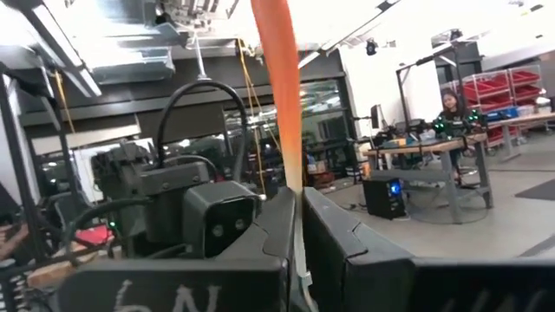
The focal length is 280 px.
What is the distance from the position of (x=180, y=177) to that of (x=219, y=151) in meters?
4.687

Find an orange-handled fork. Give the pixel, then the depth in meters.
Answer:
(279, 87), 0.089 meters

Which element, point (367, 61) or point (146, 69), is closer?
point (146, 69)

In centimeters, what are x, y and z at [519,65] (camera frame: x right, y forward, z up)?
(470.0, 536.4, 168.3)

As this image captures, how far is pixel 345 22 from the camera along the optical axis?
4.982 m

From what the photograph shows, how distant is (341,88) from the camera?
5.798 metres

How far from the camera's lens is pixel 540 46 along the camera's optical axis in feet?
16.841

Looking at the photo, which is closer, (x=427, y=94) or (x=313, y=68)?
(x=427, y=94)

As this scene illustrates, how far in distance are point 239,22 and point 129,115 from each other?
2.241 m

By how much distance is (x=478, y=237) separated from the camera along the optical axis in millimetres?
2477

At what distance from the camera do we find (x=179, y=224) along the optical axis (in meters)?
0.237

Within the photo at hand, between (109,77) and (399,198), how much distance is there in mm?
4365

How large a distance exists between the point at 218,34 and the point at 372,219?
3.357 m

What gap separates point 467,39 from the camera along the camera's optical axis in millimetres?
5404

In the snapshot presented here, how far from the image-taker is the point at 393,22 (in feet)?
17.749

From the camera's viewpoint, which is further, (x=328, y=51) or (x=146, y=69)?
(x=328, y=51)

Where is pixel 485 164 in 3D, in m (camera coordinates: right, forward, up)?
(2.362, 3.148, -0.129)

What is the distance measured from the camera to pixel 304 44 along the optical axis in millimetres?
5402
